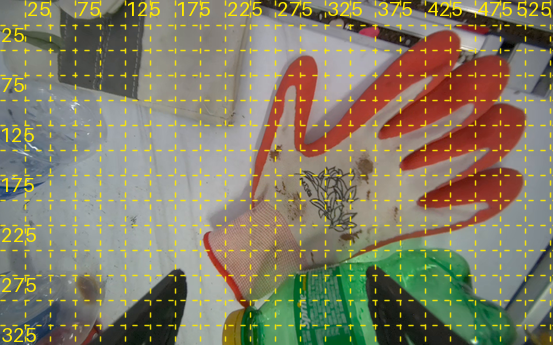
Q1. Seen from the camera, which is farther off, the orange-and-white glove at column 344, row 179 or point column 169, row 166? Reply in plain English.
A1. Point column 169, row 166 is farther.

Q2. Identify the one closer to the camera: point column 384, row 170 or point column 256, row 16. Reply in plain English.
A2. Point column 384, row 170, it seems.

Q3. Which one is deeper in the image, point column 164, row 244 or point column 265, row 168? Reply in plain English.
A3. That's point column 164, row 244.

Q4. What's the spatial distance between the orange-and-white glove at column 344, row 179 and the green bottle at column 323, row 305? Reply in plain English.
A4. 7.1 cm

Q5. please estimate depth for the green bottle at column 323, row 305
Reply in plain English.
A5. Its depth is about 11.3 cm.

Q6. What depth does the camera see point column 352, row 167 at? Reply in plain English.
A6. That's 12.2 cm.

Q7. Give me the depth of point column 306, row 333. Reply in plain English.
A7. I'd estimate 10.9 cm.

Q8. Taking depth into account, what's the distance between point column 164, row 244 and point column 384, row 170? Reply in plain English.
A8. It comes to 19.9 cm.

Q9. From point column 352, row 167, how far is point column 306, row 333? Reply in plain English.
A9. The distance is about 9.4 cm.

